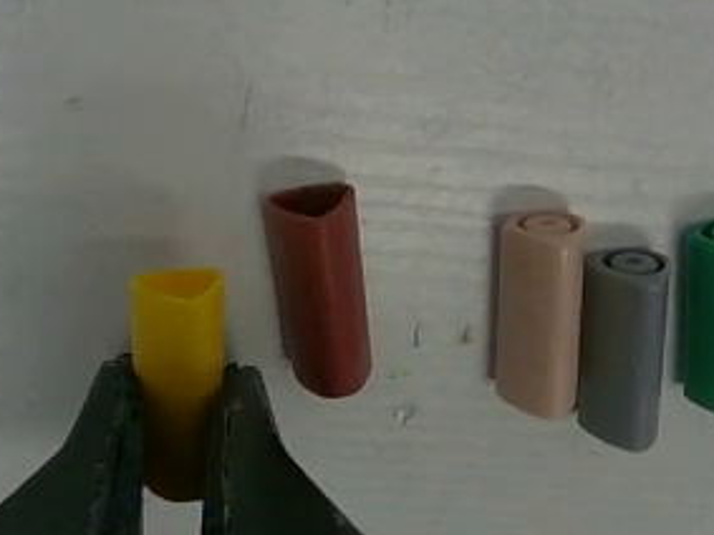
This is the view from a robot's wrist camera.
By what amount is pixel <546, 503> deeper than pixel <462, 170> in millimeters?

30 millimetres

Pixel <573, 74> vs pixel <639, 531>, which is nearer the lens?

Pixel <573, 74>

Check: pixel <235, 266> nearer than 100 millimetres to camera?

No

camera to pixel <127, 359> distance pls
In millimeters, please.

143 millimetres

